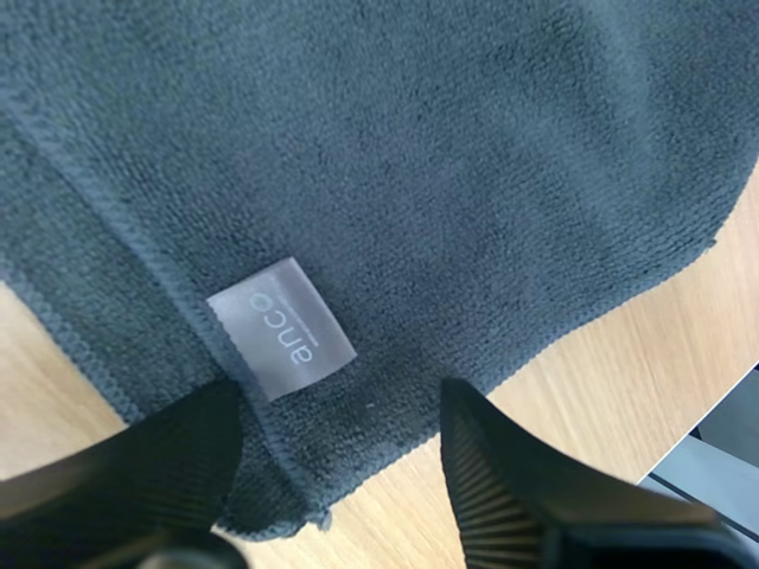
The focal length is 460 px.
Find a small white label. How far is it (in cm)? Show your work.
Pixel: (282, 326)
Edge pixels: (250, 277), (315, 381)
Size in the image = sqrt((315 - 250)^2 + (381 - 277)^2) = 123 px
True size ≈ 2.6 cm
Distance = focal length * true size / size in the image = 460 * 2.6 / 123 = 9.7 cm
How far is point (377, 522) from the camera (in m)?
0.143
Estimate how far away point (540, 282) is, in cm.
11.8
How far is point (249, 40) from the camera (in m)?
0.094
